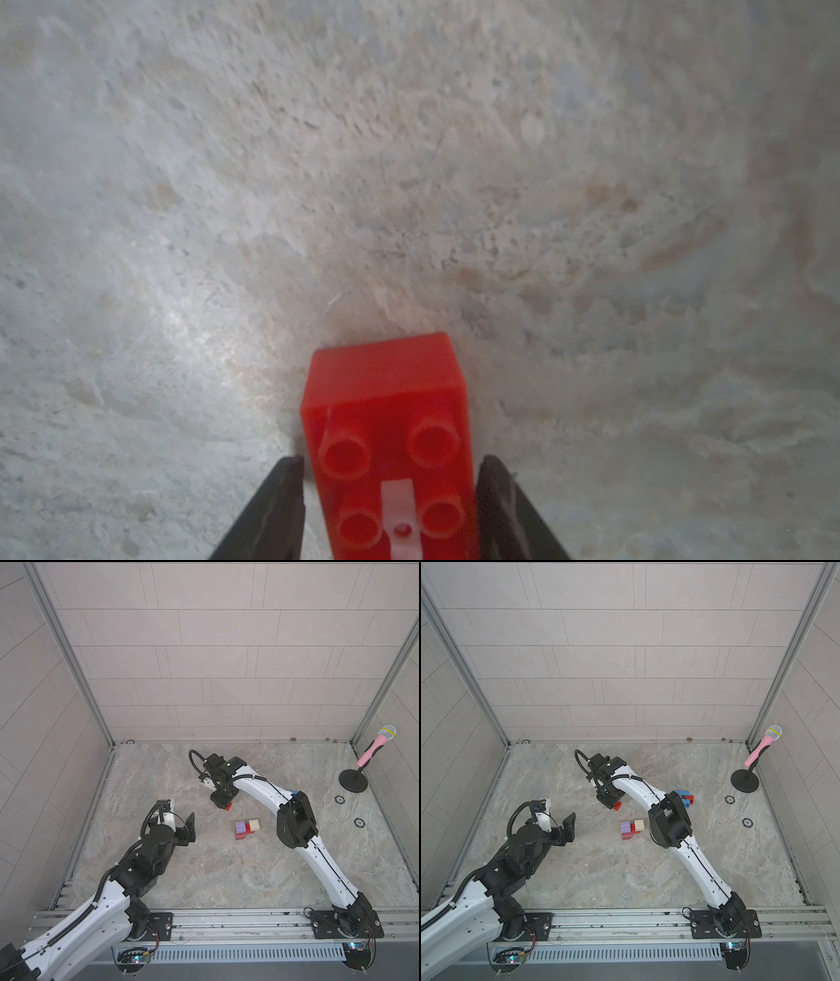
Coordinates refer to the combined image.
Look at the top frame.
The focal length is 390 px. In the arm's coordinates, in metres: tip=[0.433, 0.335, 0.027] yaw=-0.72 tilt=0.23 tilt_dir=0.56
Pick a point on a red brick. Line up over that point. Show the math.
Red brick: pixel (383, 394)
Where the gripper would land: (388, 473)
Offset right in the image ≈ -0.002 m
Offset up in the image ≈ 0.031 m
Image right, in the arm's axes = (cos(yaw), sin(yaw)) = (cos(-0.72), sin(-0.72)) = (0.752, -0.659)
Image up, in the arm's axes = (-sin(yaw), cos(yaw)) = (0.659, 0.752)
Move = offset right × image right + offset up × image up = -0.002 × (0.752, -0.659) + 0.031 × (0.659, 0.752) = (0.019, 0.025) m
New position = tip + move = (0.433, 0.335) + (0.019, 0.025) = (0.452, 0.360) m
Length of the move = √(0.019² + 0.025²) = 0.031 m
Lined up before the move (within 0.02 m)? 0.031 ≥ 0.02, so no
